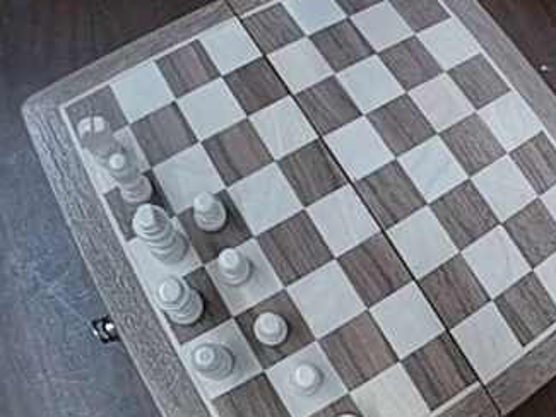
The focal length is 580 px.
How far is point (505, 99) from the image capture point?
32.3 centimetres

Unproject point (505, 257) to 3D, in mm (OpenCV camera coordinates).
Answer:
(120, 27, 292)

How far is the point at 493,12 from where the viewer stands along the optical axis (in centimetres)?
37.2

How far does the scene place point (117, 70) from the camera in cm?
32.7

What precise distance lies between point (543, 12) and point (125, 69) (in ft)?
0.96

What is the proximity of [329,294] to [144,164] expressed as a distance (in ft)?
0.39

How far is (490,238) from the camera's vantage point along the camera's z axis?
0.968 feet

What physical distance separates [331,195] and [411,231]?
0.05 metres

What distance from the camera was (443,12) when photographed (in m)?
0.34

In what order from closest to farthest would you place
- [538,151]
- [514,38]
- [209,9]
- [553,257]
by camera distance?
[553,257] < [538,151] < [209,9] < [514,38]

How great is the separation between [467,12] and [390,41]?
0.06 meters

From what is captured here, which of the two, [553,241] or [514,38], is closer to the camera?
[553,241]

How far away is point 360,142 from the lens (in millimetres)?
312

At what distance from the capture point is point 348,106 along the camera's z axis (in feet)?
1.05

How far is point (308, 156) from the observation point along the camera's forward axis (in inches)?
12.18

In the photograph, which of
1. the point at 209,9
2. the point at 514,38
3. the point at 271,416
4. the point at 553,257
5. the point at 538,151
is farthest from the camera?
the point at 514,38

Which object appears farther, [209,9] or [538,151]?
[209,9]

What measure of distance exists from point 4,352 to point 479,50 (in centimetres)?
33.4

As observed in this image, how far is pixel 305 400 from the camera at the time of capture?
0.887 ft

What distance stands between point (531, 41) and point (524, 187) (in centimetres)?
12.5

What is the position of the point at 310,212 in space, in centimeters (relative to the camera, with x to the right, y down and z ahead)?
(1.7, 0.2, 30.0)

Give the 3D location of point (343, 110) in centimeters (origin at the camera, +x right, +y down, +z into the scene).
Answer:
(3.6, -5.4, 31.8)

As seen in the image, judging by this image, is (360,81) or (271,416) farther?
(360,81)
